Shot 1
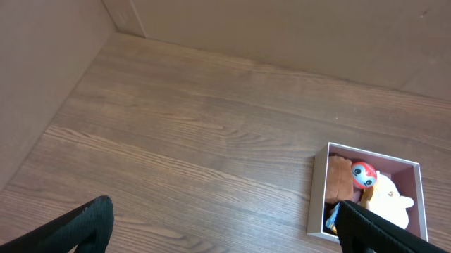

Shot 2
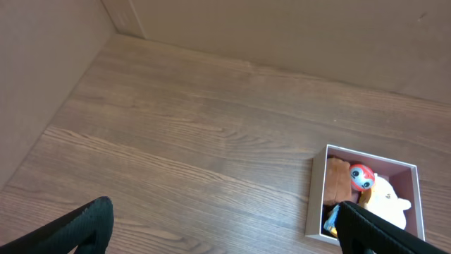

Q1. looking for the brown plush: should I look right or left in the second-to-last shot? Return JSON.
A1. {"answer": "right"}

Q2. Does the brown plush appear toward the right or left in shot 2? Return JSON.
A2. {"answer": "right"}

